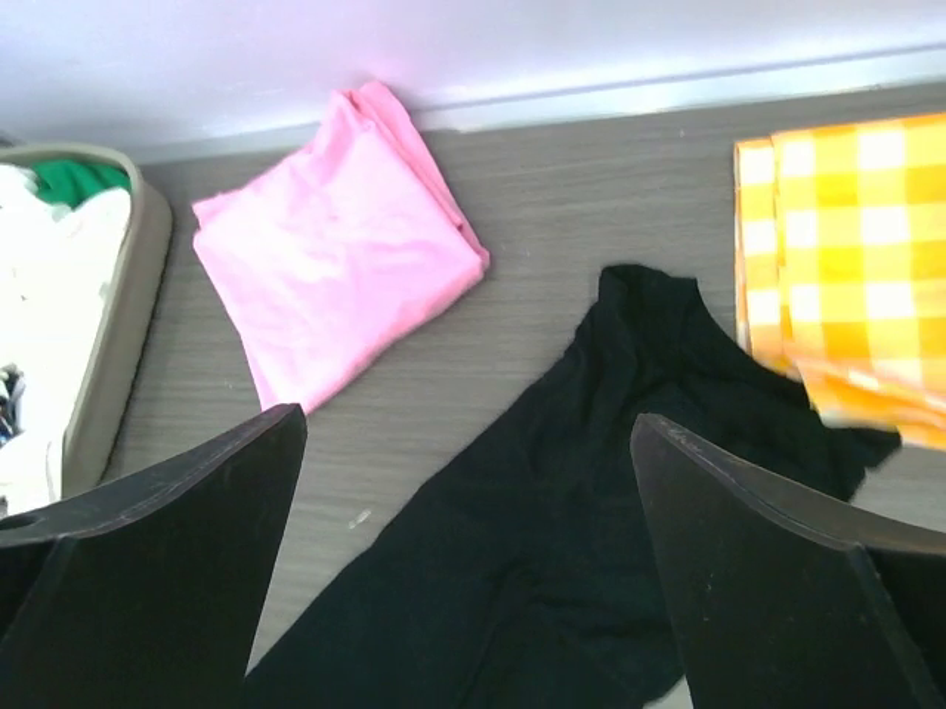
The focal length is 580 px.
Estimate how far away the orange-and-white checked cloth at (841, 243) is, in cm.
38.7
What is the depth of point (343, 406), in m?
0.472
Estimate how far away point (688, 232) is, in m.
0.415
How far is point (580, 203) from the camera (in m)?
0.445
